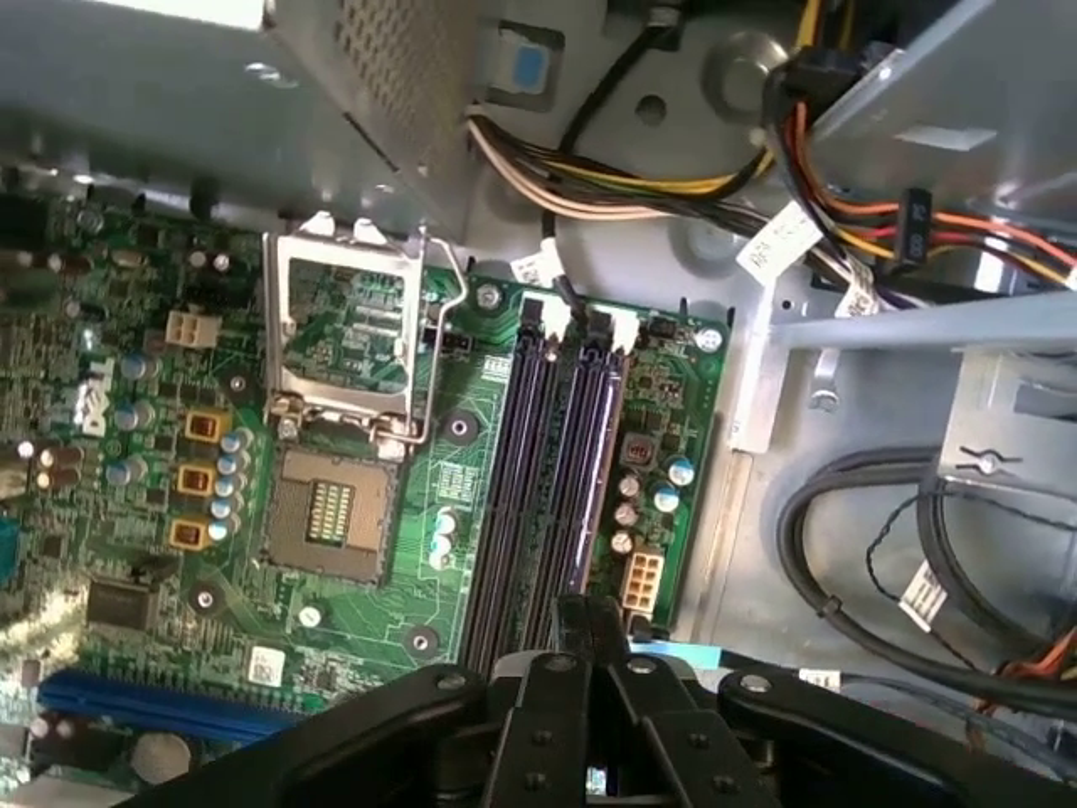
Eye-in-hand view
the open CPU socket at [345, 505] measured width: 4.1 cm
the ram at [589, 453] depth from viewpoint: 21.3 cm
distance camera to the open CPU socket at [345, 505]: 22.2 cm
